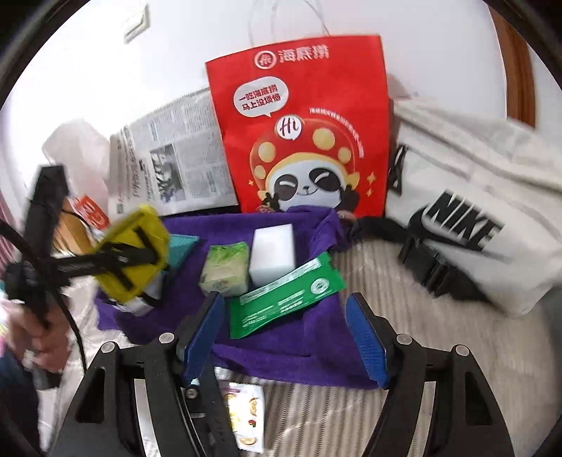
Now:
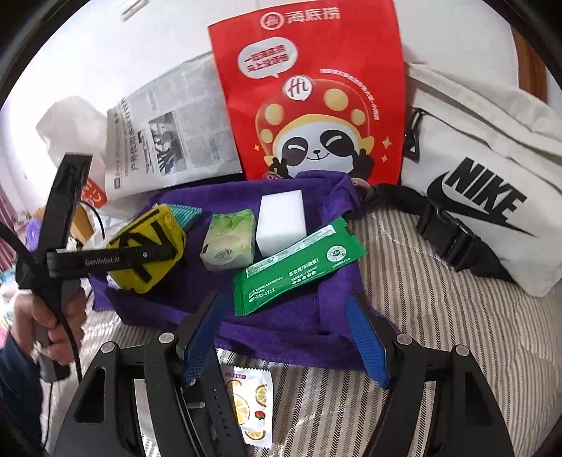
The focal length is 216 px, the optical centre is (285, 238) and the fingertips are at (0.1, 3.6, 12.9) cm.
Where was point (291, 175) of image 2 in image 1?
[282, 209]
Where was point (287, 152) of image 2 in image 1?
[278, 188]
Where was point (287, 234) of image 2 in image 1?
[277, 266]
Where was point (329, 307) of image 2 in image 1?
[313, 333]
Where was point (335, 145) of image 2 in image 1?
[323, 182]
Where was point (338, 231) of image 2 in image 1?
[322, 264]
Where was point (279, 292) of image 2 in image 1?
[269, 319]
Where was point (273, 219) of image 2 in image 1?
[265, 251]
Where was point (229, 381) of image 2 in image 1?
[225, 394]
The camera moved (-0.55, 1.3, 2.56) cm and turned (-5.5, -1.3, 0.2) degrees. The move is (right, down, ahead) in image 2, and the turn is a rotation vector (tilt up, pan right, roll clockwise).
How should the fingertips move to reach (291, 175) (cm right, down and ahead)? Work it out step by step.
Match in image 1: (282, 209)
Lens distortion: too large to triangulate
Depth ≈ 29.1 cm
Right of the camera ≈ 0.8 cm
Down from the camera ≈ -8.7 cm
Offset = (right, down, depth) - fingertips = (0.8, -8.7, 29.1) - (0.1, 3.6, 12.9) = (0.7, -12.3, 16.2) cm
Would closing now pinch that exact spot? no
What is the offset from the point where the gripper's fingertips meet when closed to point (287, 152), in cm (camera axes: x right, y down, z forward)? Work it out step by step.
Match in image 1: (278, 188)
Lens distortion: too large to triangulate
Depth ≈ 27.0 cm
Right of the camera ≈ 0.2 cm
Down from the camera ≈ -11.3 cm
Offset = (right, down, depth) - fingertips = (0.2, -11.3, 27.0) - (0.1, 3.6, 12.9) = (0.1, -14.9, 14.1) cm
Would closing now pinch that exact spot? no
